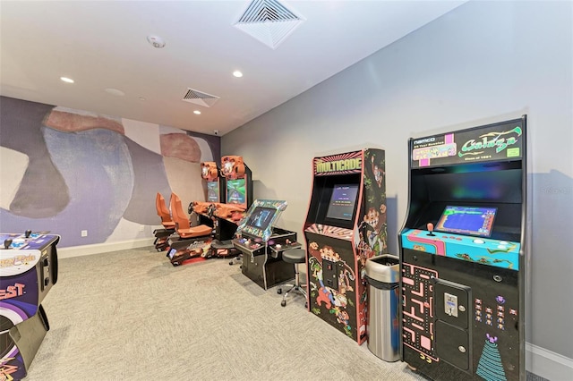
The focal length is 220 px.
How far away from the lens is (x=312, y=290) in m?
2.49

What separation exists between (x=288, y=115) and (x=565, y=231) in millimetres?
3610

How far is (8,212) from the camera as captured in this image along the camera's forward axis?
4105mm

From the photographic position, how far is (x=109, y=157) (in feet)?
16.6

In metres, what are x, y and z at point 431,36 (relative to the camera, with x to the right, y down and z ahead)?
(1.46, -1.55, 2.23)

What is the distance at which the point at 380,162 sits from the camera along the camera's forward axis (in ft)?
7.47

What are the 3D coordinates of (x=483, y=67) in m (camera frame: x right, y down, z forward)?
(1.72, -1.07, 1.93)

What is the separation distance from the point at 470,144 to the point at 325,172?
1226 millimetres

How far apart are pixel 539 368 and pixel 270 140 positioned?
4392 mm

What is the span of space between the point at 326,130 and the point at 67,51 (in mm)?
3404

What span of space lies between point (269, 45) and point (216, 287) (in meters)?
3.24

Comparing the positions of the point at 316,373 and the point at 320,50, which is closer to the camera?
the point at 316,373

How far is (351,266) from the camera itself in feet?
6.80

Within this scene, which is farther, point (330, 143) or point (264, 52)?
point (330, 143)

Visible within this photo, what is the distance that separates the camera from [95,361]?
1.85 meters

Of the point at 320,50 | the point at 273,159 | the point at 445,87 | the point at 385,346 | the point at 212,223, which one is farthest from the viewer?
the point at 212,223

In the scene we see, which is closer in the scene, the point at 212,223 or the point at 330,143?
the point at 330,143

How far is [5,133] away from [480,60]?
7.17 meters

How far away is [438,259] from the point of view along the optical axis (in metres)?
1.53

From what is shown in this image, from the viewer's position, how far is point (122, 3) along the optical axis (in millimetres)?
1980

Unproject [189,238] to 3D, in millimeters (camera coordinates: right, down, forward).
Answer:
(-1888, 931, 4312)

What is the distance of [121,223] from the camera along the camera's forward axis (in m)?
5.23

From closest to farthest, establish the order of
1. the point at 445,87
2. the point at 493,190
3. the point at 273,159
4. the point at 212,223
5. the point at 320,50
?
the point at 493,190 → the point at 445,87 → the point at 320,50 → the point at 273,159 → the point at 212,223
